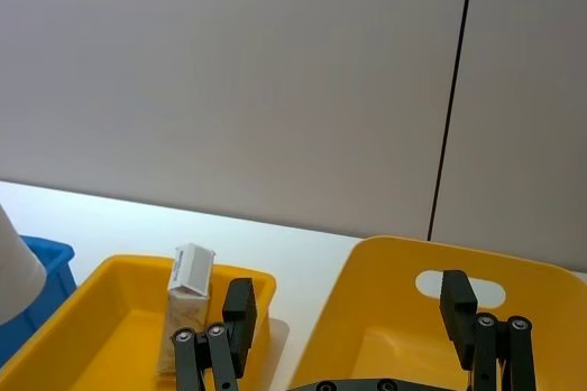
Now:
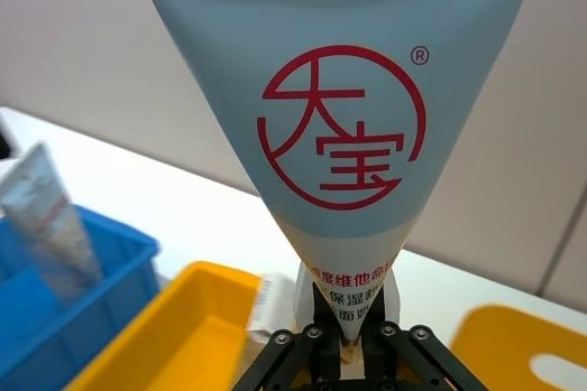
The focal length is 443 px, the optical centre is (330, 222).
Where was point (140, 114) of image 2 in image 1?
[35, 145]
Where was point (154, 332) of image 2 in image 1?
[78, 322]
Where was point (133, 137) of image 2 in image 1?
[29, 170]
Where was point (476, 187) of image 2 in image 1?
[355, 160]
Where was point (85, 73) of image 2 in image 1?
out of view
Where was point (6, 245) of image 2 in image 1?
out of view
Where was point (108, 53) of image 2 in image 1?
out of view
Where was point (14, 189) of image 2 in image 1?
out of view
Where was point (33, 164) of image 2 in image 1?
out of view
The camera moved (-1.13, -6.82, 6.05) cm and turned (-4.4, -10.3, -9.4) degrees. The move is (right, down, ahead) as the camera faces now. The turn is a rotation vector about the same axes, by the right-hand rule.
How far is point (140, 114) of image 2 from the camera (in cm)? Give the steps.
Match in image 1: (35, 145)
Lens distortion: small
Corrected for the turn = (35, 145) rotated by (4.4, 10.3, 9.4) degrees = (151, 80)
Shift in y = 80 - 114 = -34 px
Pixels from centre = 80 - 222 = -142 px
Depth = (focal length * move down - pixels from centre * move ahead) / shift = (443 * (-6.82) - (-142) * 6.05) / (-34) = (-3021.26 - (-859.1)) / (-34) = -2162.16 / (-34) = 63.6 cm
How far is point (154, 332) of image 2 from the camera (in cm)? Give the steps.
Match in image 1: (78, 322)
Lens distortion: small
Corrected for the turn = (78, 322) rotated by (4.4, 10.3, 9.4) degrees = (168, 248)
Shift in y = 248 - 332 = -84 px
Pixels from centre = 248 - 222 = 26 px
Depth = (focal length * move down - pixels from centre * move ahead) / shift = (443 * (-6.82) - 26 * 6.05) / (-84) = (-3021.26 - 157.3) / (-84) = -3178.56 / (-84) = 37.8 cm
